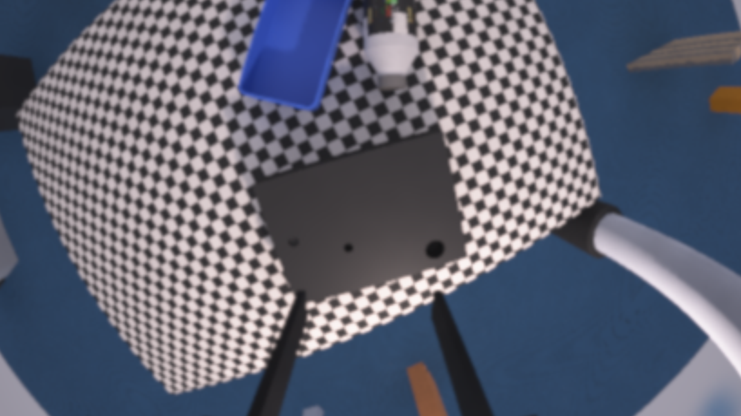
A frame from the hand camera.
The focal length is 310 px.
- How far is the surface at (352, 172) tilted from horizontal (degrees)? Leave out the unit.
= 0
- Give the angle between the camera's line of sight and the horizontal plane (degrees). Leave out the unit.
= 75
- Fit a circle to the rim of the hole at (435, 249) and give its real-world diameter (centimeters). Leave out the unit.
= 2.2
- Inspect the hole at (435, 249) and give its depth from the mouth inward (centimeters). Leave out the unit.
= 2.2
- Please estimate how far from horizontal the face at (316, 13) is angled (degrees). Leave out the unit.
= 0
